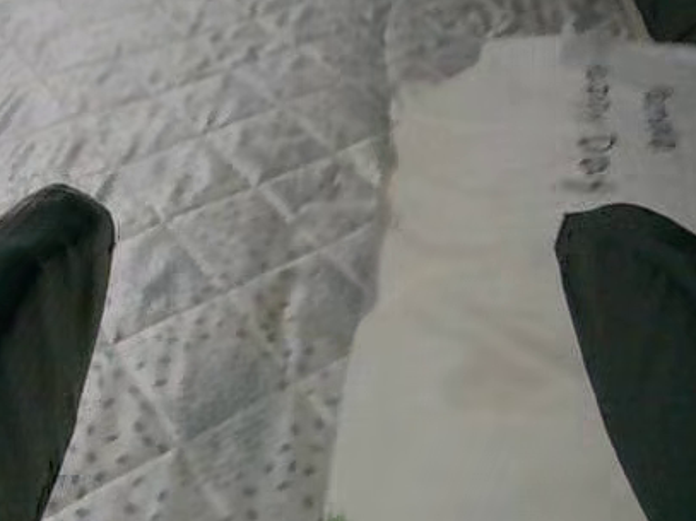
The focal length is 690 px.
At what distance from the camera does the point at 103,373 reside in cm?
50.9

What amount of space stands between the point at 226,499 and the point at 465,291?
0.205 meters

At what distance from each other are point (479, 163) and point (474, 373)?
0.568 feet

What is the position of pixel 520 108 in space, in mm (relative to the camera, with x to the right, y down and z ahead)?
(124, -110, 504)

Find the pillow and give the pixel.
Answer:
(539, 251)

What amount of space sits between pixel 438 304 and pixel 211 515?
0.197m

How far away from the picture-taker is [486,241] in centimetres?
43.0

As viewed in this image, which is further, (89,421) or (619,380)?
(89,421)

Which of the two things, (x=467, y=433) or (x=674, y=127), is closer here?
(x=467, y=433)

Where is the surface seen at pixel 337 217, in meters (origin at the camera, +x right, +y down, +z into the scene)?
(-0.010, -0.040, 0.636)

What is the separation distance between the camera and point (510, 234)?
1.378ft

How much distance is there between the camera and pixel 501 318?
387 mm

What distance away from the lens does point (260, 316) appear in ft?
1.823

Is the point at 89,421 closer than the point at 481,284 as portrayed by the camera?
No

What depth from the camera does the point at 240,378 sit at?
51.6 cm

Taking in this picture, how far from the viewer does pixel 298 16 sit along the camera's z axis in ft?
2.891

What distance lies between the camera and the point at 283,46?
32.57 inches

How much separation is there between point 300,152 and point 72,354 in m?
0.620
